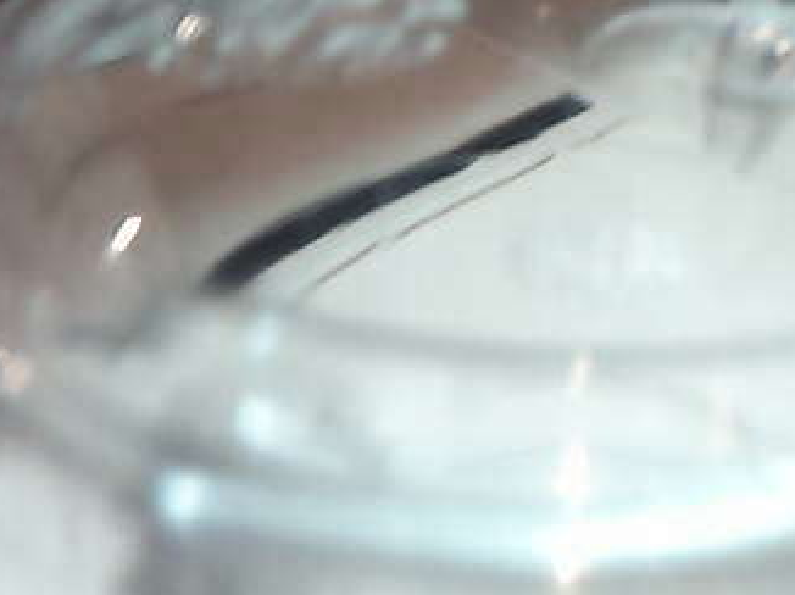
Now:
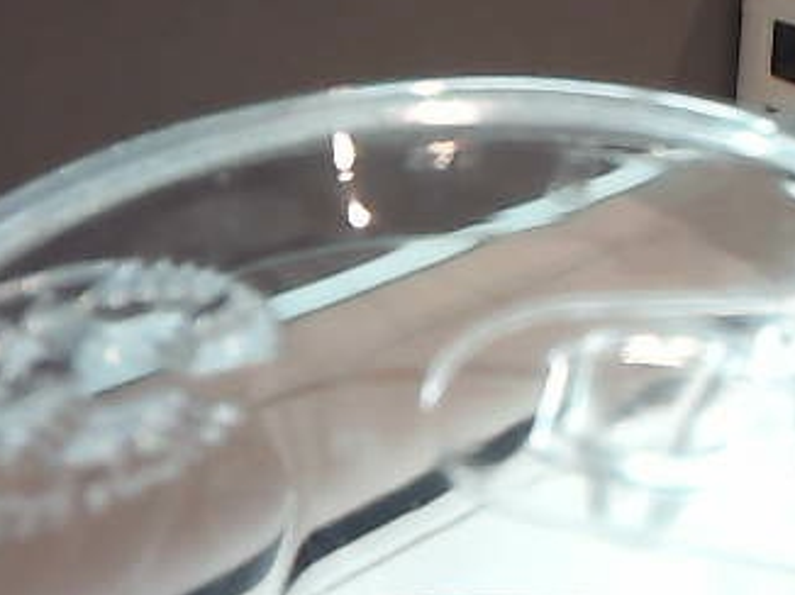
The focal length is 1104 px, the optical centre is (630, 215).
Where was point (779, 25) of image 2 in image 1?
out of view
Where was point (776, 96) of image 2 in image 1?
out of view
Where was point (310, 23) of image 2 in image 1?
out of view
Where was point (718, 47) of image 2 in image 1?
out of view
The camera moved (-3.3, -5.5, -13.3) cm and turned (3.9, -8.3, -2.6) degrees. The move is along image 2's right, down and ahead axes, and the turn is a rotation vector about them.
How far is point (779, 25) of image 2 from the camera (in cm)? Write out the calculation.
In image 1: out of view, so can't triangulate
Depth: about 58.3 cm
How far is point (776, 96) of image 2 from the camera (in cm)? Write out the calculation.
In image 1: out of view, so can't triangulate
Depth: about 60.0 cm
